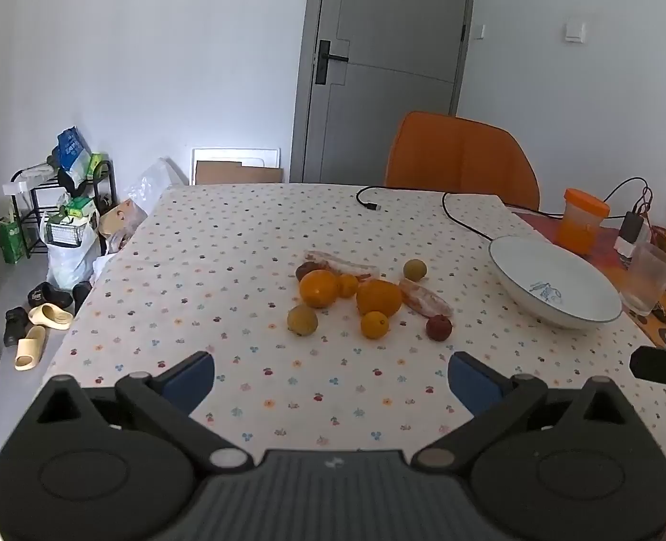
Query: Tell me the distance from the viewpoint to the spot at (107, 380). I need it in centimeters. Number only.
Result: 23
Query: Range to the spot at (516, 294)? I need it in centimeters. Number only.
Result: 37
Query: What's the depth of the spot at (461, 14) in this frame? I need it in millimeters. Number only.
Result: 1477
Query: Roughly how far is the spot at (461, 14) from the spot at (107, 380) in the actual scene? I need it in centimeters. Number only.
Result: 214
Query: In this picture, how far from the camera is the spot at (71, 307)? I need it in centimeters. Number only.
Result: 131
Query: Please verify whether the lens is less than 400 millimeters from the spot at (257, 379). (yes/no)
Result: yes
